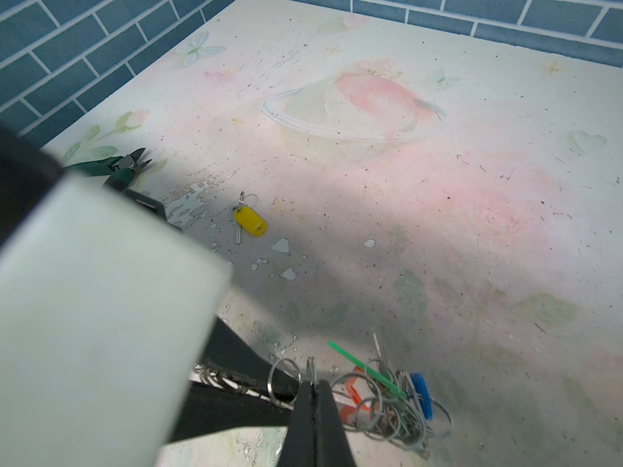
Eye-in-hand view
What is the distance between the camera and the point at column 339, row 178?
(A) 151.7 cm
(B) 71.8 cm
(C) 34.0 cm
C
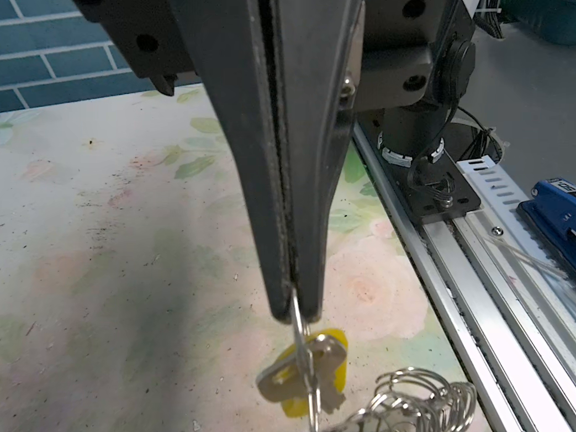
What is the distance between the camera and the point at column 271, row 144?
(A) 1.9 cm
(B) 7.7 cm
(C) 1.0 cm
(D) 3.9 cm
B
